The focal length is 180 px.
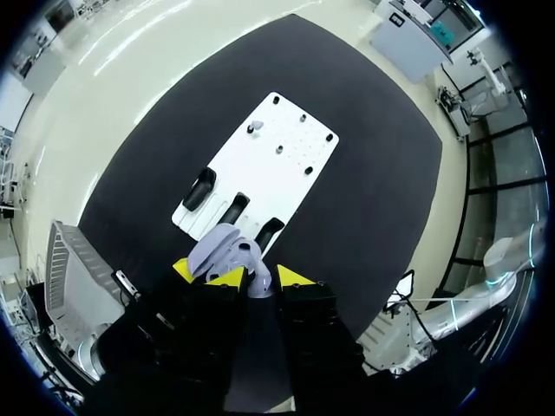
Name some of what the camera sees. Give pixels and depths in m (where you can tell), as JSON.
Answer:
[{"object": "grey slatted basket", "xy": [74, 269]}, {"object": "open case", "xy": [221, 247], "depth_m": 0.127}]

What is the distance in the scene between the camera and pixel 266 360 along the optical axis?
0.266 meters

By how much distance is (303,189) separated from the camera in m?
0.299

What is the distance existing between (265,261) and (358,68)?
21.19 inches

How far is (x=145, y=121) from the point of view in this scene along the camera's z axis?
0.279 metres

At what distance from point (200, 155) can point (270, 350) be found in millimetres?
385

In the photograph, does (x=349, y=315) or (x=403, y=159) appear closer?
(x=349, y=315)

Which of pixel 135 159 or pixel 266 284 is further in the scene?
pixel 135 159

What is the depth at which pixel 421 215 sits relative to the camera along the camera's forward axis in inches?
13.54

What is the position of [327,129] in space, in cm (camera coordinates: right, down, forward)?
(11.4, -13.8, 31.6)

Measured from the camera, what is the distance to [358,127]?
0.335 m

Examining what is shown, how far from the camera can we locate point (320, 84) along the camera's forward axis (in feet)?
1.093

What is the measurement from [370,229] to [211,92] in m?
0.412

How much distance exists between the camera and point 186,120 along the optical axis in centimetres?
28.9

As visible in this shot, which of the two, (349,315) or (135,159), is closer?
(135,159)

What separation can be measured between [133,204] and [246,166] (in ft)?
0.706

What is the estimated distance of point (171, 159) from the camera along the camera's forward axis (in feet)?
0.922

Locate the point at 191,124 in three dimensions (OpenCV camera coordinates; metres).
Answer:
(-0.137, -0.141, 0.290)
